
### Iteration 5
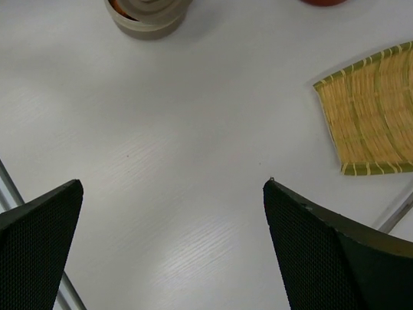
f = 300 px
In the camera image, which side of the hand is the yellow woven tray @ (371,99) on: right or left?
Right.
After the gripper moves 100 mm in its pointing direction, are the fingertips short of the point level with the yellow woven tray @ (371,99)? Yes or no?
Yes.

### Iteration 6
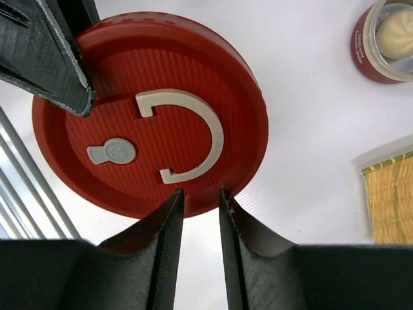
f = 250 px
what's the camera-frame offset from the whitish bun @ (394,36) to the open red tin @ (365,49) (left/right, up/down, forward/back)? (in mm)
35 mm left, 16 mm down, 2 mm forward.
